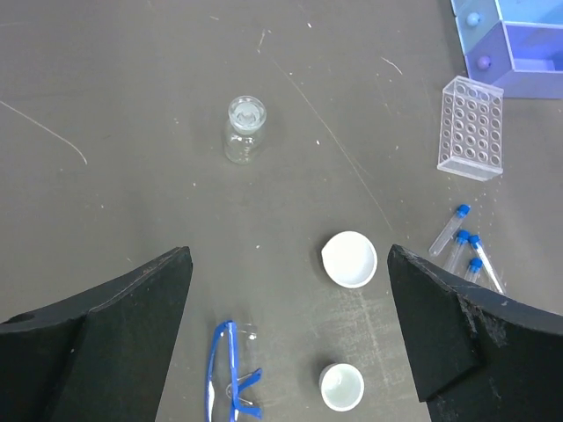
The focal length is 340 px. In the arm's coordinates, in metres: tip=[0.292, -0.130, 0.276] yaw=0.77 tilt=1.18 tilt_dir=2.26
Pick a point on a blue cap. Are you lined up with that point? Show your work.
Blue cap: pixel (464, 208)
Spot straight below the gripper: (248, 294)
Offset right in the image ≈ 0.285 m
Offset up in the image ≈ 0.114 m
Image right, in the arm's axes = (cos(yaw), sin(yaw)) = (cos(0.77), sin(0.77)) = (0.718, 0.696)
Image up, in the arm's axes = (-sin(yaw), cos(yaw)) = (-0.696, 0.718)
Move = offset right × image right + offset up × image up = 0.285 × (0.718, 0.696) + 0.114 × (-0.696, 0.718) = (0.125, 0.280) m
New position = tip + move = (0.292, -0.130) + (0.125, 0.280) = (0.417, 0.150) m
Length of the move = √(0.125² + 0.280²) = 0.307 m
Lined up (within 0.02 m)? 0.307 ≥ 0.02, so no
